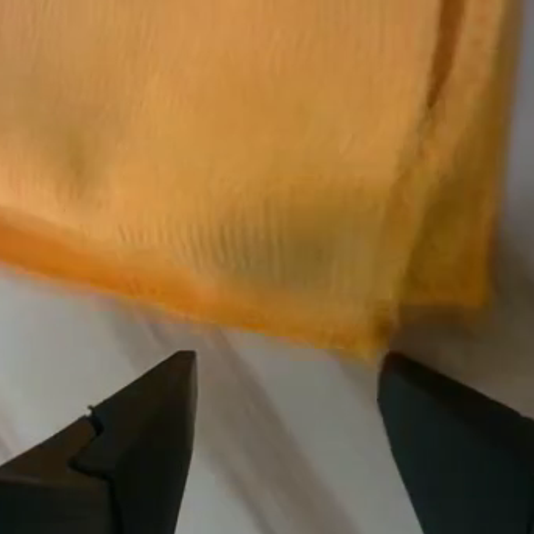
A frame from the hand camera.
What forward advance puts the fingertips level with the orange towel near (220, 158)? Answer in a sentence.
The orange towel near (220, 158) lies ahead of the gripper tips, along the gripper axis, by 16 millimeters.

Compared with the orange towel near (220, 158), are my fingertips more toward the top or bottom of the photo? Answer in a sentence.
The fingertips are closer to the bottom edge than the orange towel near (220, 158).

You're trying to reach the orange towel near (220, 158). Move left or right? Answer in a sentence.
Horizontally, the orange towel near (220, 158) is offset from the gripper to the left.

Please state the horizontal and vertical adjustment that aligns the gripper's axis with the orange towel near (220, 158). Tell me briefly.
The gripper should go 15 millimeters left and 44 millimeters up.

